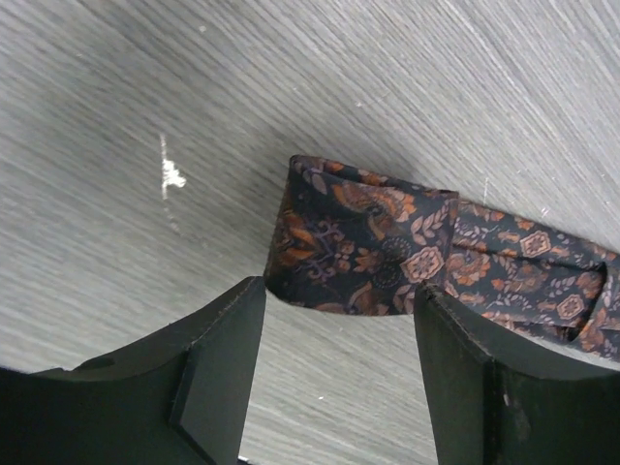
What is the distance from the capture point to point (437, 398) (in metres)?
0.110

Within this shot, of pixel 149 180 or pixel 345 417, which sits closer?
pixel 149 180

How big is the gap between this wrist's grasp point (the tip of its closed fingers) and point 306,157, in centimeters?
4.9

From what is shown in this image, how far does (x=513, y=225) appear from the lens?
205mm

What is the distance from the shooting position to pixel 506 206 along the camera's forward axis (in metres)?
0.208

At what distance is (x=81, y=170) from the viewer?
15.4cm

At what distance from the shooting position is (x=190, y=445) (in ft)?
0.269

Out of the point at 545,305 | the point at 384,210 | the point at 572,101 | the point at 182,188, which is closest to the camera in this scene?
the point at 384,210

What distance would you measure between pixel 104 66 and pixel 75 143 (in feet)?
0.093

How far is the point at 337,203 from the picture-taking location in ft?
0.458

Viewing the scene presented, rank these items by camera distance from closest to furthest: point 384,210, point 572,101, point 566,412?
point 566,412 → point 384,210 → point 572,101

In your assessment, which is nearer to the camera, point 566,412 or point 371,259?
point 566,412

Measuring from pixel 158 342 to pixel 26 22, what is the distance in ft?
0.377

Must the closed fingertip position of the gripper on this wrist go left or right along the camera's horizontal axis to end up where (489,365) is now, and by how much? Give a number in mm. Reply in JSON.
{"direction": "right", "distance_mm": 22}

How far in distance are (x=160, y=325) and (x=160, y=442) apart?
116mm

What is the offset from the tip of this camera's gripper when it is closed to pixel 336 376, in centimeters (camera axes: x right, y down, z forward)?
(0.4, 5.3, 6.1)

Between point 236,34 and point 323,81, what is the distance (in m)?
0.036

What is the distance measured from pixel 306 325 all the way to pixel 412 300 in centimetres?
6.3

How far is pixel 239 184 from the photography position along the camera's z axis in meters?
0.169

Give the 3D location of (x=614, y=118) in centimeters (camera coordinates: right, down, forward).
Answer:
(16.1, -6.0, 20.8)

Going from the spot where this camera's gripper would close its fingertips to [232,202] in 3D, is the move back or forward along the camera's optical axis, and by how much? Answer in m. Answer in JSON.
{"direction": "forward", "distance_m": 0.022}

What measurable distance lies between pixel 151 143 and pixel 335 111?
0.233 feet

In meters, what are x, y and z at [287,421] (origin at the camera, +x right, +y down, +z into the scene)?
(-0.011, 0.095, 0.210)

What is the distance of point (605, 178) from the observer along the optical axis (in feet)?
0.717

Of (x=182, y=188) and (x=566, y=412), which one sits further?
(x=182, y=188)

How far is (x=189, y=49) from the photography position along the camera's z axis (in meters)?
0.151

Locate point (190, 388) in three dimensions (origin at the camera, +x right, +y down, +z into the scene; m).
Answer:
(-0.023, 0.030, 0.082)
